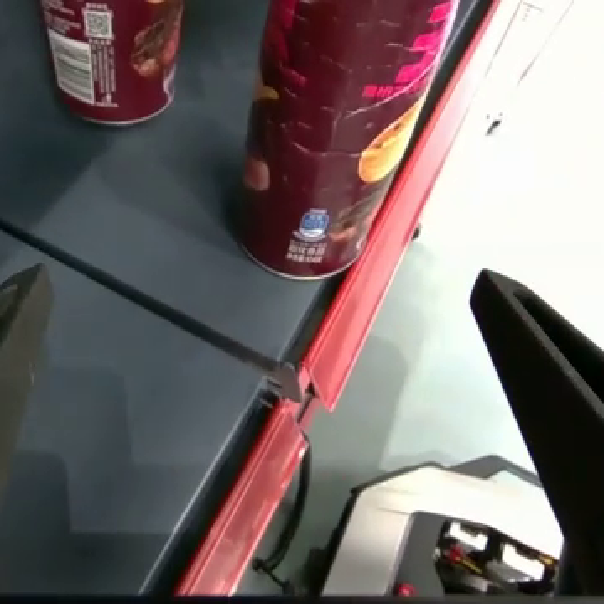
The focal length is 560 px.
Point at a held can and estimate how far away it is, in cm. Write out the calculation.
Pixel: (108, 61)
Edges: (52, 62), (175, 62)
Span in pixels = 175 - 52 = 123 px
Real span ≈ 5.9 cm
Depth = focal length * real span / span in pixels = 560 * 5.9 / 123 = 26.9 cm
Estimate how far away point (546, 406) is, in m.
0.10
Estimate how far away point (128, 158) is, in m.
0.30
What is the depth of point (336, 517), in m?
1.10
